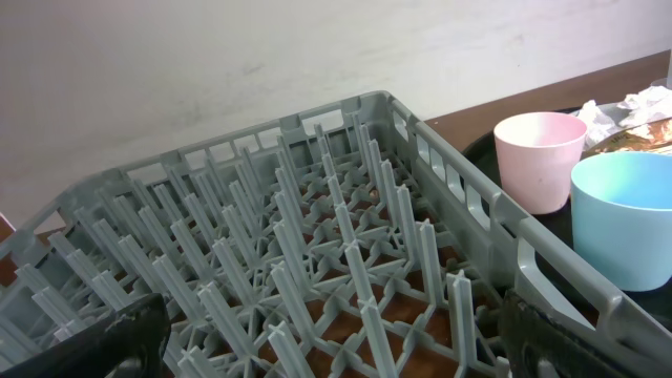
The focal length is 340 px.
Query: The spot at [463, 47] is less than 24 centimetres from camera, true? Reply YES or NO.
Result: NO
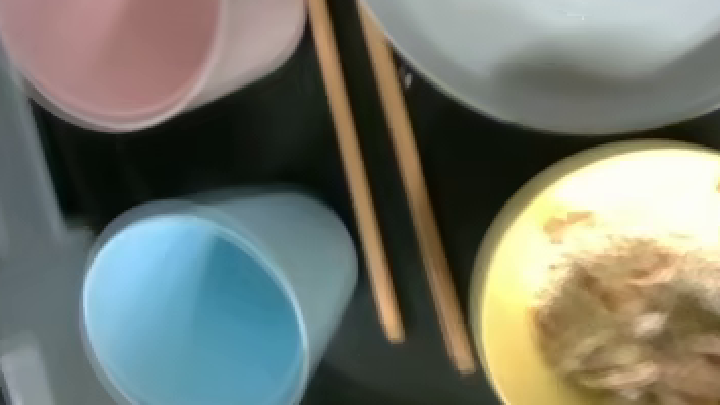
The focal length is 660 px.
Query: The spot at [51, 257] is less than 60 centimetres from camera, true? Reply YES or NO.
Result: YES
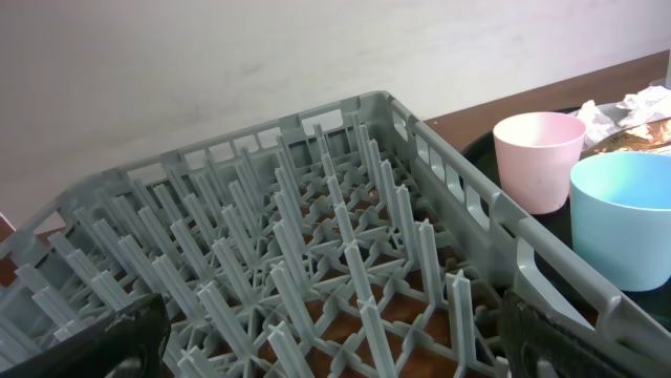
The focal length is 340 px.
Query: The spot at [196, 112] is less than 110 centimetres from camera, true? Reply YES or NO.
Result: YES
